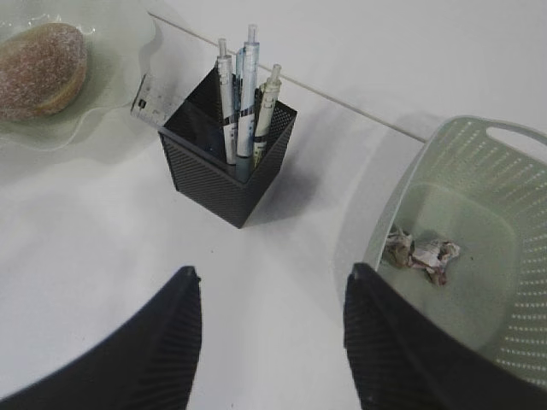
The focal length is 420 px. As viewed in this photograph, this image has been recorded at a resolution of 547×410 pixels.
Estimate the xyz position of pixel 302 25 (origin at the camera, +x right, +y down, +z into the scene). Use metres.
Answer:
(0.032, -0.186, 0.480)

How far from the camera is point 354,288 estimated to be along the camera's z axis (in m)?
0.11

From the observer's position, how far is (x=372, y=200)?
0.40 m

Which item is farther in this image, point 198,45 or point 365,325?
point 198,45

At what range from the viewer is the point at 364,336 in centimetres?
10.0

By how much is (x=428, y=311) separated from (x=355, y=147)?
0.17 m

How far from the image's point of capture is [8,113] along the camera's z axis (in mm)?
361

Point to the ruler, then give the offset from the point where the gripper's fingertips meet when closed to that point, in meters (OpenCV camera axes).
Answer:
[152,97], offset (-0.078, -0.084, 0.150)

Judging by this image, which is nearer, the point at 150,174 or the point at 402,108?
the point at 150,174

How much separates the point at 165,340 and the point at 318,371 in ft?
0.94

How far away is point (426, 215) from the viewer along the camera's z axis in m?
0.40

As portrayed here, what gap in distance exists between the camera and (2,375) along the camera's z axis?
12.47 inches

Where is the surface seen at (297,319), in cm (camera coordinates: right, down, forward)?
(1.9, 11.0, 35.4)

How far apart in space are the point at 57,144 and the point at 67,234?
0.08 metres

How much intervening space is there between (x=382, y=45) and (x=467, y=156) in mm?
180

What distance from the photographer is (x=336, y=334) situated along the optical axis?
0.35 metres

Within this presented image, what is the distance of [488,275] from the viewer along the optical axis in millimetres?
379

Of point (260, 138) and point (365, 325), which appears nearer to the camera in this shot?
point (365, 325)
